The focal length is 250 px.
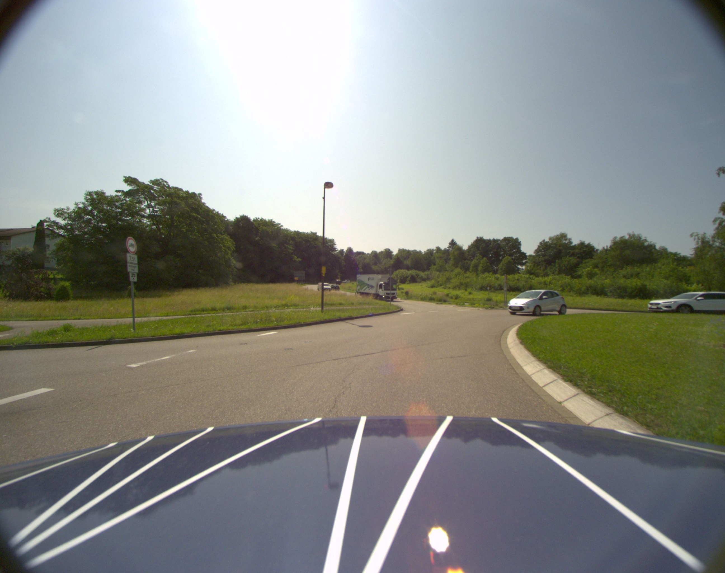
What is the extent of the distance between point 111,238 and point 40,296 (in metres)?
16.7

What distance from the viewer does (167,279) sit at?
1667 inches

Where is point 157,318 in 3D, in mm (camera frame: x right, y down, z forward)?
(-12451, 1738, 15342)

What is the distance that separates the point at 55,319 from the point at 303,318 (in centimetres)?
1385

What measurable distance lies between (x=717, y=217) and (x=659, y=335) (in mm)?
40326

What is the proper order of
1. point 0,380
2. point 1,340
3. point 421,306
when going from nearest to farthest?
1. point 0,380
2. point 1,340
3. point 421,306

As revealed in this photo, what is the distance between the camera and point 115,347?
759cm

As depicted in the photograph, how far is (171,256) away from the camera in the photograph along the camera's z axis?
43.5 m

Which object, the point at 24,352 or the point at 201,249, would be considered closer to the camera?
the point at 24,352

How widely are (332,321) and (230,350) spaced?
19.1 ft

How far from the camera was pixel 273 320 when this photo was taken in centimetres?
1161

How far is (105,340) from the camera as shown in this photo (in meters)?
8.00

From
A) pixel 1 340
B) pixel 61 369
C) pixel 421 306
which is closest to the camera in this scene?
pixel 61 369

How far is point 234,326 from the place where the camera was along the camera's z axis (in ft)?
33.9

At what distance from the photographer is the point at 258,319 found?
11.5 meters

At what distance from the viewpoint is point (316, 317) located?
514 inches

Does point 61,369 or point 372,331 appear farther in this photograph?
point 372,331

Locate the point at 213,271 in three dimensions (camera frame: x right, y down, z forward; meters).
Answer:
(-31.42, -3.75, 53.17)

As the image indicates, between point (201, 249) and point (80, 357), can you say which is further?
point (201, 249)

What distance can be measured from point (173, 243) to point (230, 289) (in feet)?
52.1

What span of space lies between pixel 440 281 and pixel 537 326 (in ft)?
164

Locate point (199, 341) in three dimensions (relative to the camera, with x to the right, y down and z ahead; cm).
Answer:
(-556, 175, 862)

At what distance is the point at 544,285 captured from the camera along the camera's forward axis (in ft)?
130
